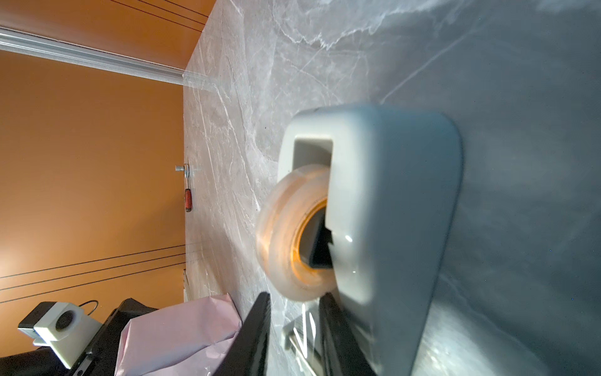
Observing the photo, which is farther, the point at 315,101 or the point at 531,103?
the point at 315,101

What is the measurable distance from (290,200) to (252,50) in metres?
0.23

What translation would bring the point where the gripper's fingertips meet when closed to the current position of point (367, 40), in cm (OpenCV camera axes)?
(4.1, -12.2, 1.9)

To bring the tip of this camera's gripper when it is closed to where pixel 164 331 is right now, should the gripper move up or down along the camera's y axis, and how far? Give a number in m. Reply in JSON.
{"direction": "down", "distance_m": 0.130}

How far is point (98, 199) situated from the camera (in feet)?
2.34

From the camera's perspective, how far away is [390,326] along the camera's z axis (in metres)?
0.08

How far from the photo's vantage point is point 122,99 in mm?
711

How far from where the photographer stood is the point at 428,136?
0.07 metres

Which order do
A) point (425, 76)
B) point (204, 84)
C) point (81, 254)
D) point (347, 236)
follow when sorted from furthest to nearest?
1. point (81, 254)
2. point (204, 84)
3. point (425, 76)
4. point (347, 236)

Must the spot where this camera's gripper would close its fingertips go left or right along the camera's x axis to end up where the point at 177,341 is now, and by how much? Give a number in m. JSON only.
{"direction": "left", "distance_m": 0.142}

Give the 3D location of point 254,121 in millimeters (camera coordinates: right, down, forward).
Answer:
(-44, -64, 240)

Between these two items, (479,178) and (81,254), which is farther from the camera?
(81,254)

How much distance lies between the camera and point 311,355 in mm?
93

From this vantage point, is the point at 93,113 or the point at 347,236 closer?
the point at 347,236

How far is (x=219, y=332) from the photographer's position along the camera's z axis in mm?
280

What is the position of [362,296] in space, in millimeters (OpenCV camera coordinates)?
(23, 35, 69)

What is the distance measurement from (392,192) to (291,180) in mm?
34

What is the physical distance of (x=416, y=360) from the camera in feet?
0.31

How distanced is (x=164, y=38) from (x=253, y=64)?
0.48 metres

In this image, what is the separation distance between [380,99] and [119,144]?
892 millimetres

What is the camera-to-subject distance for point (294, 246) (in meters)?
0.07

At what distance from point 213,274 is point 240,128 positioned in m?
0.30

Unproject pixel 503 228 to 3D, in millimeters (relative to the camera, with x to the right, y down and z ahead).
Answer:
(71, 15, 71)

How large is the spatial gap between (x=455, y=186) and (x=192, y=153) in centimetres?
65.7

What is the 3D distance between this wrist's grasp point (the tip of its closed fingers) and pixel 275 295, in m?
0.13

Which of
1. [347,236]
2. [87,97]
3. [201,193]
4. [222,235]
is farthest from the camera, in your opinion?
[87,97]

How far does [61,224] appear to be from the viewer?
0.68 metres
